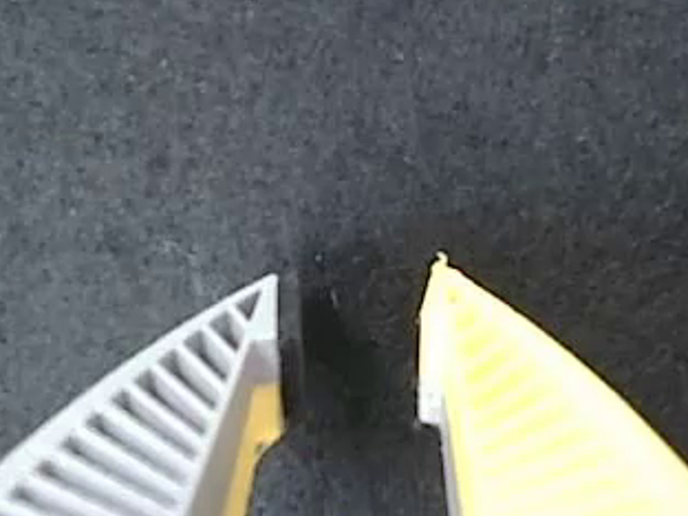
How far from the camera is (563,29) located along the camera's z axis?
0.116 m

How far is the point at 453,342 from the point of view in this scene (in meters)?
0.105

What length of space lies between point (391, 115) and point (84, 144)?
3.9 cm

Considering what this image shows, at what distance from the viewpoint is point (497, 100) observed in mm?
119

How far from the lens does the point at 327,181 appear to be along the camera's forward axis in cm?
12.3

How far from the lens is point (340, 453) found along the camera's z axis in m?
0.129

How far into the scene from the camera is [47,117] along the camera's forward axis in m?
0.125

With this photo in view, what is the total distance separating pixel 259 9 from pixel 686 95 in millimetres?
52

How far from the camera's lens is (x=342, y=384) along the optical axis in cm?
12.7

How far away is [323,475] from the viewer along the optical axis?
13.0 centimetres

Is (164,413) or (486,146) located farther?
(486,146)

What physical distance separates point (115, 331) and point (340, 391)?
30 millimetres

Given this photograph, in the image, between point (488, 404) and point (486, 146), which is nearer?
point (488, 404)

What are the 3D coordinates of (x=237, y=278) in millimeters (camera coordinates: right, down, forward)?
(-13, 3, 126)

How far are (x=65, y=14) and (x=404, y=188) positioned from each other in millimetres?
47

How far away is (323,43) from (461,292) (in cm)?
3.4

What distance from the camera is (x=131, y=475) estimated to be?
9.1cm

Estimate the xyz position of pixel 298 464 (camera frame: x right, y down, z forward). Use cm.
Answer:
(-0.6, 2.6, 13.0)

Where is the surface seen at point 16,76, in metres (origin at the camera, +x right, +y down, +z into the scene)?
(-0.041, -0.023, 0.124)

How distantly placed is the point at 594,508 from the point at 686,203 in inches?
1.93
